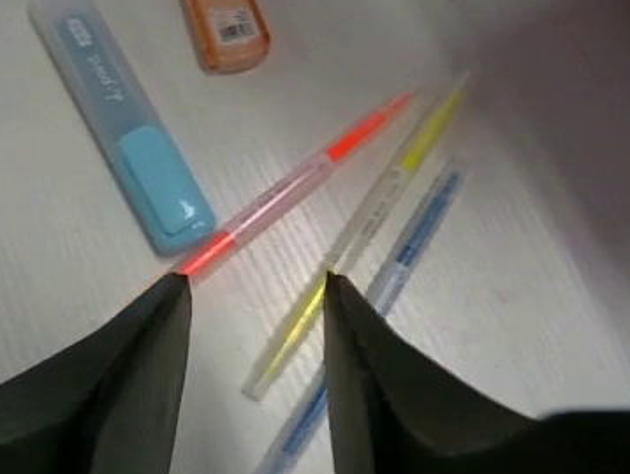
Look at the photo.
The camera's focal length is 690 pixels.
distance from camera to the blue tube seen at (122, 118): 24.8cm
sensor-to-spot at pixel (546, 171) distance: 28.2cm
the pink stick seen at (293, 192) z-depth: 26.1cm
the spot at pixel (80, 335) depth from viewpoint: 24.2cm
